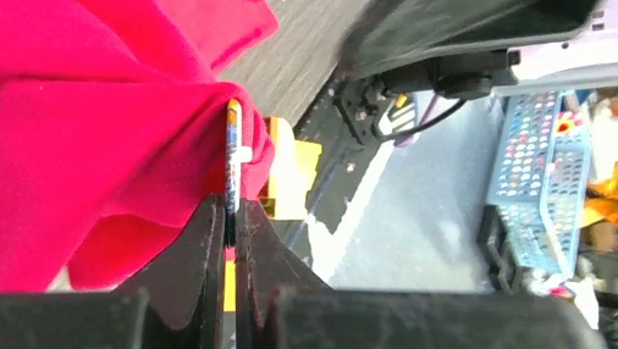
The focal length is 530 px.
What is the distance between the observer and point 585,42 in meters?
0.464

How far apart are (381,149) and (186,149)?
1.537 feet

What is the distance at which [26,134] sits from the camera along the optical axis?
17.5cm

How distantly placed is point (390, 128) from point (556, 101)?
0.461 meters

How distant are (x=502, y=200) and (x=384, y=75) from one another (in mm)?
376

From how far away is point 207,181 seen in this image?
16.3 cm

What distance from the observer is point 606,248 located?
4059 millimetres

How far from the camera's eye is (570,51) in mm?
479

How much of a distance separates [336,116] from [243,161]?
1.295ft

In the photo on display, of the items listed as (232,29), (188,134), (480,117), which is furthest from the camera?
(480,117)

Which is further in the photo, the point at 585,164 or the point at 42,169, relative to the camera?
the point at 585,164

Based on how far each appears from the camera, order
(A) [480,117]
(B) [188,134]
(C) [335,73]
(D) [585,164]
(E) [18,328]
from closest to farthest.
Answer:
(E) [18,328]
(B) [188,134]
(C) [335,73]
(A) [480,117]
(D) [585,164]

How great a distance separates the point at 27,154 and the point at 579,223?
3.207 ft

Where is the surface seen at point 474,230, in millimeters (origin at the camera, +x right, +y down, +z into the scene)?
(244, 82, 841)

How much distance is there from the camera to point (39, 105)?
0.578 ft

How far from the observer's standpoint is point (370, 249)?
591mm

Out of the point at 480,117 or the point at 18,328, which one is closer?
the point at 18,328

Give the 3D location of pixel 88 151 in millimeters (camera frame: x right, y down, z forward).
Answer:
(-70, -7, 161)

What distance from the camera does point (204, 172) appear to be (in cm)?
16.1

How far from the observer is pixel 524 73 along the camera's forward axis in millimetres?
513

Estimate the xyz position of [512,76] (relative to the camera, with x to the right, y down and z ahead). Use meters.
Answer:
(0.186, -0.093, 0.514)

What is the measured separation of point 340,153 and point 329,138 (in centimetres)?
2.1
